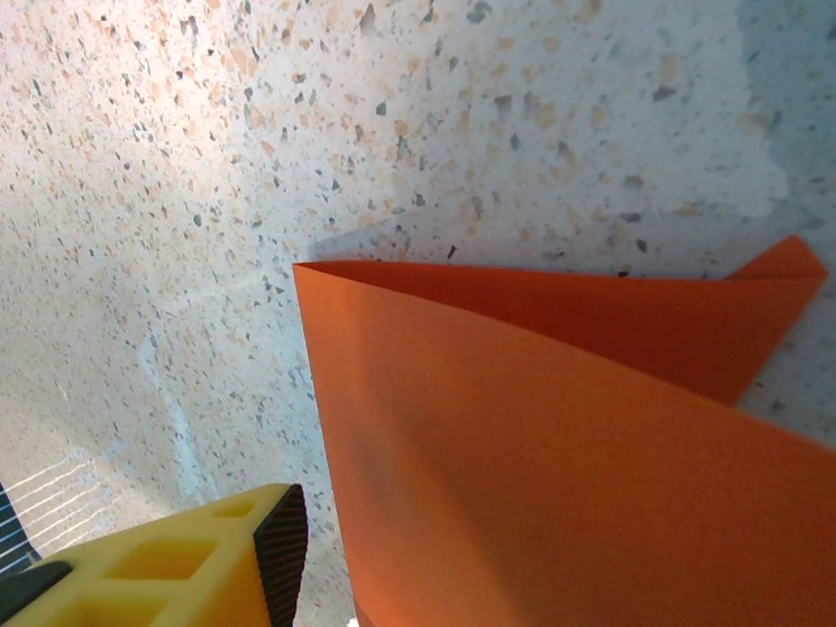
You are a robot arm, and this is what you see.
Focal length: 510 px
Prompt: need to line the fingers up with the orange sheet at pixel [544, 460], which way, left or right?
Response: Right

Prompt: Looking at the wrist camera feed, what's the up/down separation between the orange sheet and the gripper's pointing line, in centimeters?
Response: Up: 1.6cm

